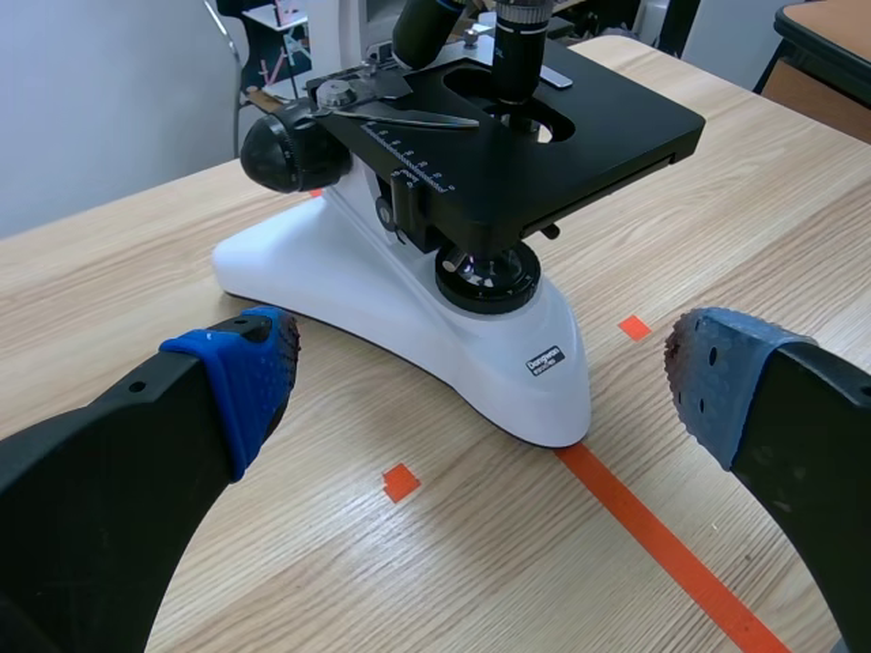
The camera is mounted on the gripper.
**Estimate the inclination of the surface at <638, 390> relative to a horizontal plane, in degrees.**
0

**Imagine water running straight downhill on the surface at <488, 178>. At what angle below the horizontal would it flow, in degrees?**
1

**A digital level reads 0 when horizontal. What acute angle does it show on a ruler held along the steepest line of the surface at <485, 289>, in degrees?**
28

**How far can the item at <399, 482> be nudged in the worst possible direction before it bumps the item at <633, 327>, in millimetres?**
196

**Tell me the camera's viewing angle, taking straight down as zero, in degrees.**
40

